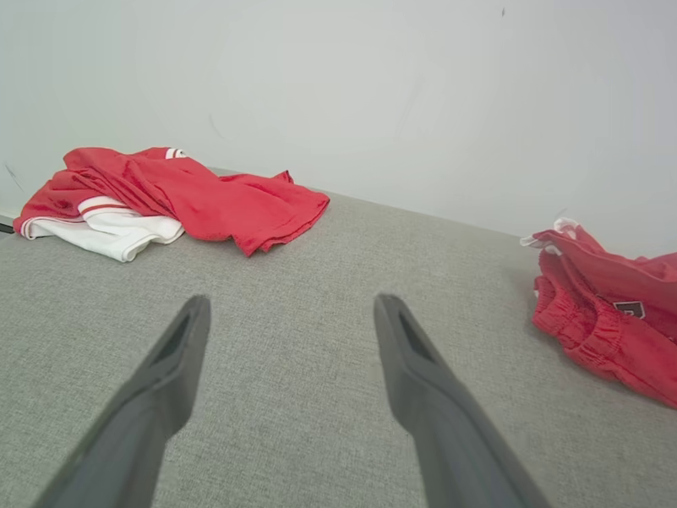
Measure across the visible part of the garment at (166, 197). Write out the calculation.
Real size ≈ 27.8 cm
Opposite edges: (44, 185), (322, 213)
Size in pixels = √((322 − 44)² + (213 − 185)²) = 279 px
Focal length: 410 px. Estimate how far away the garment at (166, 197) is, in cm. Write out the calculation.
Depth = focal length × real size / size in pixels = 410 × 27.8 / 279 = 40.9 cm
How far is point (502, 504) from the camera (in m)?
0.060
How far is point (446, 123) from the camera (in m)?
0.618
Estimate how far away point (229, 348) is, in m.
0.275
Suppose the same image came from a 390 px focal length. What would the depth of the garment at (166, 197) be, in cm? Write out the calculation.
Depth = focal length × real size / size in pixels = 390 × 27.8 / 279 = 38.9 cm
